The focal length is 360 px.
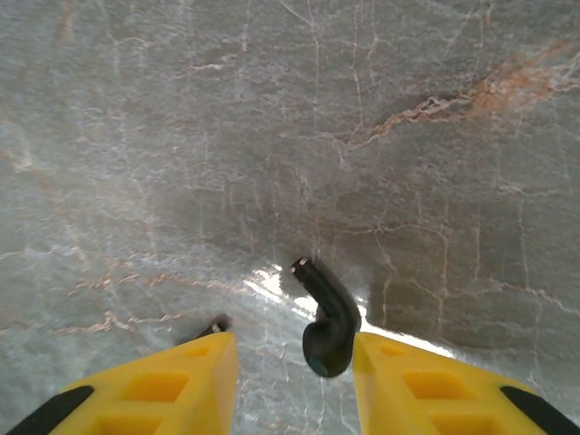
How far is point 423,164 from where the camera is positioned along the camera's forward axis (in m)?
0.084

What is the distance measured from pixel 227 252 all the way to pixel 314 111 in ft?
0.167

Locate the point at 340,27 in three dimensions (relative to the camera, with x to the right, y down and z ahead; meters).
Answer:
(0.011, -0.044, 0.082)

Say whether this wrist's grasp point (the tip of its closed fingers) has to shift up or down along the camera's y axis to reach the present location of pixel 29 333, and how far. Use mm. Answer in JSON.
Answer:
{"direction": "down", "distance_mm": 20}

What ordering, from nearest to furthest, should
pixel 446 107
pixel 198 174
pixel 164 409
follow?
1. pixel 164 409
2. pixel 446 107
3. pixel 198 174

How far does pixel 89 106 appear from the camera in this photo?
0.114 meters

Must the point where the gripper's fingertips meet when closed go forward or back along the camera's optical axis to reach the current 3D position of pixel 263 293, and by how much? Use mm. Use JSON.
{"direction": "forward", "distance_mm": 18}

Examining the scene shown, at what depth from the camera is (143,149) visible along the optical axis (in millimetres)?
111

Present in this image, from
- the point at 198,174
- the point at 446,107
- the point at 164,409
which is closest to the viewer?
the point at 164,409

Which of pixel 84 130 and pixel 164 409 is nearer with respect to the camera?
pixel 164 409

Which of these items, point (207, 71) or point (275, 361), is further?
point (275, 361)

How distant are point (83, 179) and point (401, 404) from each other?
0.121 metres

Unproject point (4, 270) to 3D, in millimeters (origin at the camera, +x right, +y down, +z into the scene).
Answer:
(-129, 25, 156)

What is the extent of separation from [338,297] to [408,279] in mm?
20

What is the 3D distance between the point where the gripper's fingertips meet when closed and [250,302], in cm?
2.6

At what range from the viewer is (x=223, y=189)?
0.105m

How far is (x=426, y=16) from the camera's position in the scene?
0.076m

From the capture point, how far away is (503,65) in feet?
0.241

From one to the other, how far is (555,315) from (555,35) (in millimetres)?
62

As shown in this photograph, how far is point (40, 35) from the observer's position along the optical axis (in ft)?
0.369

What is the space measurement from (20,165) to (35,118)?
22 millimetres

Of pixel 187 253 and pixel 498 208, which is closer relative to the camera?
pixel 498 208

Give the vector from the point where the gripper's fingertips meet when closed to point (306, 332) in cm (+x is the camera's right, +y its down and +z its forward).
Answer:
(0.3, -0.2, 0.6)

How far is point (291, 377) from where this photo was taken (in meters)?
0.117

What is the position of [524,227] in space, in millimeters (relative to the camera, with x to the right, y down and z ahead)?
(53, 3, 81)

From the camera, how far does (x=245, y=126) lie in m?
0.097
